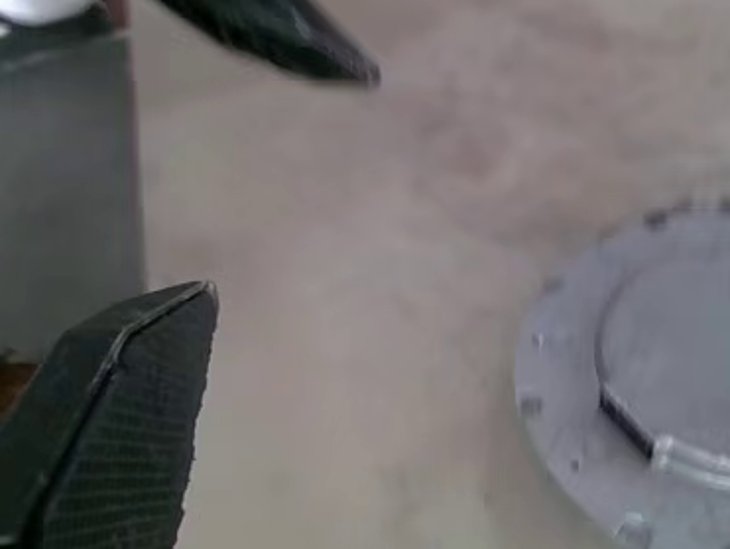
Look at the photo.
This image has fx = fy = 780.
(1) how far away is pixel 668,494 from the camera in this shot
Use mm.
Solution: 175mm
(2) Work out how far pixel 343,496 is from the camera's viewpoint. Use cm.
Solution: 21.1cm
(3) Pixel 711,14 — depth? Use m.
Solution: 0.297m
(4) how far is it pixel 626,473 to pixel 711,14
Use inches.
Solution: 8.1in
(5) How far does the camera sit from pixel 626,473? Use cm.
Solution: 18.0cm
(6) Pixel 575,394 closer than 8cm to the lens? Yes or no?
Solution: No
